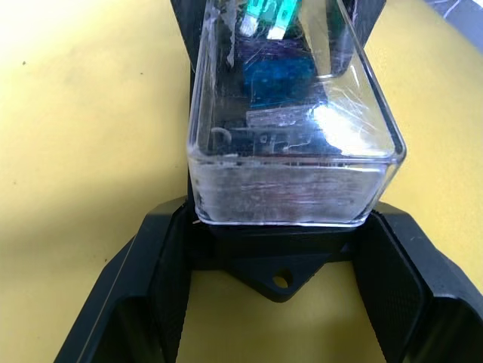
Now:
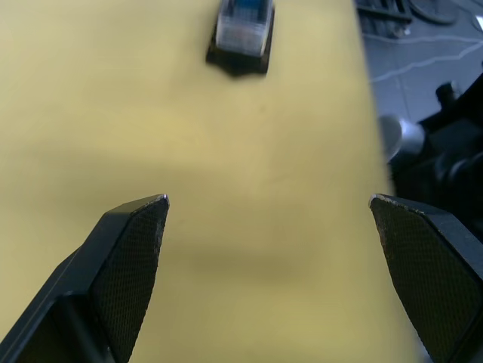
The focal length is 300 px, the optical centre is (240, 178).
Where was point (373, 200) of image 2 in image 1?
on the gripper
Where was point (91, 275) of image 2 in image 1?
on the gripper
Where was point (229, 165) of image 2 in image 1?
out of view
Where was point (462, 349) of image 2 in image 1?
on the gripper
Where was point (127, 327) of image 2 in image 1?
on the gripper
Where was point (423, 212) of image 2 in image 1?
on the gripper
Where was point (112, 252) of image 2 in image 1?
on the gripper
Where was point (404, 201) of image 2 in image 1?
on the gripper
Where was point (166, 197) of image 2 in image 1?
out of view
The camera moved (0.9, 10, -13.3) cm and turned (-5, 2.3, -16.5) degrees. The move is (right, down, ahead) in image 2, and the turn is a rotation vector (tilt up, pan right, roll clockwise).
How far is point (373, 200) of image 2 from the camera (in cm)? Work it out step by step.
In image 1: it moves with the camera, so can't triangulate
Estimated depth ≈ 10.3 cm
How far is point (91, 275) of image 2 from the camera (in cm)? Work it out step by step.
In image 1: it moves with the camera, so can't triangulate
Estimated depth ≈ 5.9 cm
